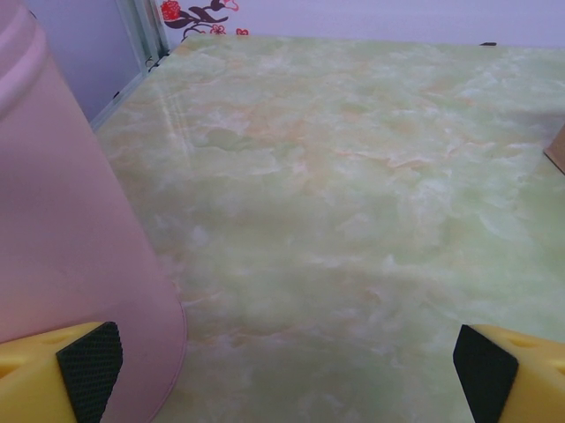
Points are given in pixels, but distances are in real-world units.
Question: Judging from the image, how far is pixel (449, 338) from pixel (18, 312)?
Answer: ~17.1 cm

Question: What is the range offset of pixel (316, 46) behind pixel (468, 151)?
Answer: ~13.9 cm

Question: Need depth of pixel (18, 312) from the camera.
Answer: ~8.0 cm

